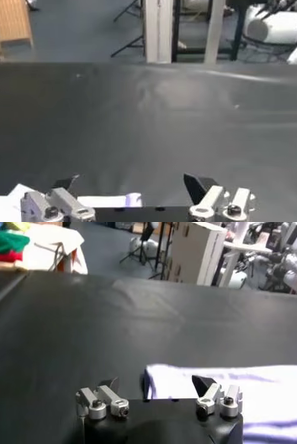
which of the point at 127,40 and the white cabinet near 157,7 does the camera see from farther away The point at 127,40
What's the range from the camera to the black bench near 187,116, in m? Approx. 0.425 meters
Which is farther out, the point at 283,130 or the point at 116,183? The point at 283,130
In this photo, does the point at 229,142 lie less than 0.9 meters from the point the shot was taken from? Yes
